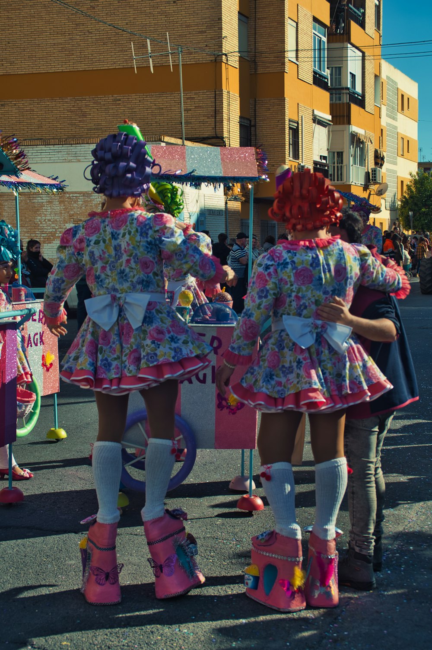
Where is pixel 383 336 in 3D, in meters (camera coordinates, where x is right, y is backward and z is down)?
(0.79, -3.39, 0.05)

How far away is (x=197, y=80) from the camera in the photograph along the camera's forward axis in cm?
2253

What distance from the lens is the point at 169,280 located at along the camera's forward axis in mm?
6734

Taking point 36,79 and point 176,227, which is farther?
point 36,79

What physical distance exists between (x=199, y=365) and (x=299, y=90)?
26298mm

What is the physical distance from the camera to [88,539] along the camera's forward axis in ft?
11.3

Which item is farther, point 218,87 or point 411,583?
point 218,87

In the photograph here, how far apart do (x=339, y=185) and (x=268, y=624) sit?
32.9 meters

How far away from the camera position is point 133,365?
3.31 meters

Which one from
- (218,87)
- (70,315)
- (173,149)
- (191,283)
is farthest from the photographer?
(218,87)

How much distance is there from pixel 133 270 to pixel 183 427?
147 centimetres

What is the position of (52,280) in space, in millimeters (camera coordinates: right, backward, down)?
(-827, -3631, -222)

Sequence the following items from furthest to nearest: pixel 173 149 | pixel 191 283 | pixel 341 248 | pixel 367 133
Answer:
pixel 367 133, pixel 191 283, pixel 173 149, pixel 341 248

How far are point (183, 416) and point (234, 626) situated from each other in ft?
5.46

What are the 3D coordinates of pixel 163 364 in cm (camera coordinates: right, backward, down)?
(-24, -329, 18)

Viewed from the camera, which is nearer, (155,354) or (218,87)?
(155,354)

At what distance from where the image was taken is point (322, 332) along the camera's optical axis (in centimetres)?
324

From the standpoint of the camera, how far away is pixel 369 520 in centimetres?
345

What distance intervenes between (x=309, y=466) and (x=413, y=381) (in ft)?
6.64

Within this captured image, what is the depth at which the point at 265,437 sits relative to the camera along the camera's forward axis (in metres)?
3.32

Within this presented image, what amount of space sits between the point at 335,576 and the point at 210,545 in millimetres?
931

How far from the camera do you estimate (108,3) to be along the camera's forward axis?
2277 centimetres

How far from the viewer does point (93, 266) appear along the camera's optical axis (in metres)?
3.48
